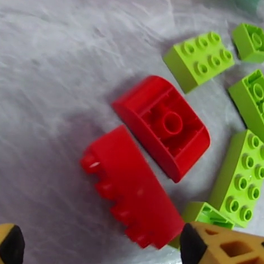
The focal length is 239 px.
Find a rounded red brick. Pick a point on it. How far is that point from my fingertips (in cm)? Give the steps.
Where the fingertips would meet: pixel (108, 235), depth ≈ 9.0 cm
Rounded red brick: pixel (160, 126), depth ≈ 13.0 cm
Forward = object depth − fingertip depth = 13.0 − 9.0 = 4.0 cm
Right of the fingertips ≈ 3.0 cm
Down from the fingertips ≈ -4.4 cm
Distance = √(forward² + right² + down²) = √(4.0² + 3.0² + (-4.4)²) = 6.7 cm
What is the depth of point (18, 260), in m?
0.082
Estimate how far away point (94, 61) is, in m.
0.155
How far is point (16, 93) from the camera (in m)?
0.140
